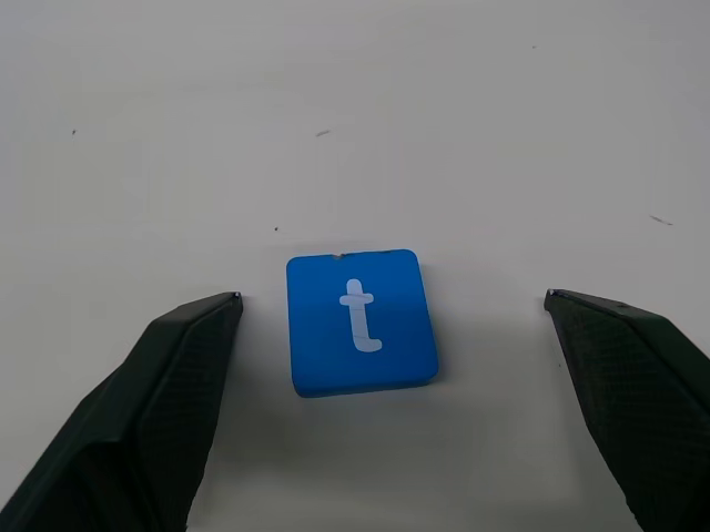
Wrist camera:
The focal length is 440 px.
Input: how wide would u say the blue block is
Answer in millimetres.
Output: 31 mm
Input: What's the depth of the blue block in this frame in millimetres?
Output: 96 mm
